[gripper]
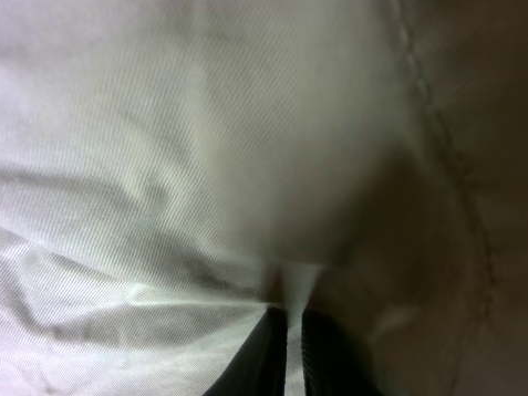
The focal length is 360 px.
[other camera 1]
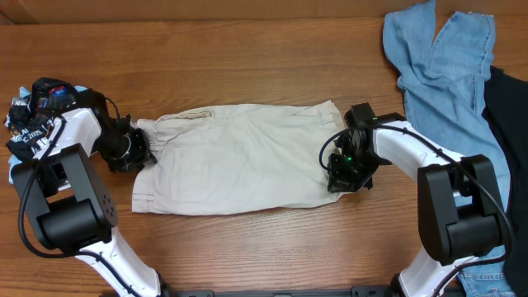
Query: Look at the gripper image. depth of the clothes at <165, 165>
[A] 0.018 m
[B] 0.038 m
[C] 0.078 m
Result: [C] 0.078 m
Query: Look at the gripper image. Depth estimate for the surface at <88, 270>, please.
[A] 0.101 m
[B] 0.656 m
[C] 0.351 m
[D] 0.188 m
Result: [A] 0.101 m
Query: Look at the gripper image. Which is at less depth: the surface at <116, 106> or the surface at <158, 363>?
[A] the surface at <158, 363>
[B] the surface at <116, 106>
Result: [B] the surface at <116, 106>
